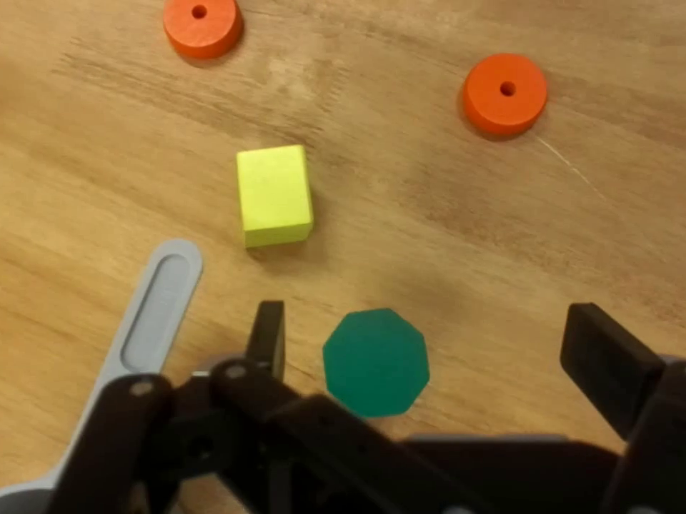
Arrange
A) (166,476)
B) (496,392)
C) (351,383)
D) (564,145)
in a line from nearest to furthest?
1. (166,476)
2. (351,383)
3. (496,392)
4. (564,145)

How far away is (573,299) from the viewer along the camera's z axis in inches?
9.03

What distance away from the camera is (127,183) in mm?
242

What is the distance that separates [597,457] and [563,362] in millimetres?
74

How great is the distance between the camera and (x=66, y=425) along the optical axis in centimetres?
22.1

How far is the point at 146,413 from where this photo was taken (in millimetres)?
98

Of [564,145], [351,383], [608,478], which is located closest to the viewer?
[608,478]

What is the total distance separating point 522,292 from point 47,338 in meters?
0.210

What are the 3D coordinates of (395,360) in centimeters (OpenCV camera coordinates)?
(1.9, 3.7, 18.7)

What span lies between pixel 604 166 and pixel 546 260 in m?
0.052

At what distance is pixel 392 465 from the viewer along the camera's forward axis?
0.080m

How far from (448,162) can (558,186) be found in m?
0.050

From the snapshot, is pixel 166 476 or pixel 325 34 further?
pixel 325 34

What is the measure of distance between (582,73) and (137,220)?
0.715 feet

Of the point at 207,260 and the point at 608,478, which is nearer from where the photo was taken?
the point at 608,478

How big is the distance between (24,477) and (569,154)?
277 mm

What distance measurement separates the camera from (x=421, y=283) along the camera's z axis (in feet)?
0.759

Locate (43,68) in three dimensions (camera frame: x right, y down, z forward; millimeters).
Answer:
(-147, -93, 254)

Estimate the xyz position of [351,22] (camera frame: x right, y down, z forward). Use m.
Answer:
(0.004, -0.114, 0.256)

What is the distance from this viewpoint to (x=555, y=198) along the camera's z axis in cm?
23.8

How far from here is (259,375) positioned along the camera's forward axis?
114 millimetres

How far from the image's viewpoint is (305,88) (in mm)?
250

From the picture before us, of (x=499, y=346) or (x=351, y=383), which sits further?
(x=499, y=346)
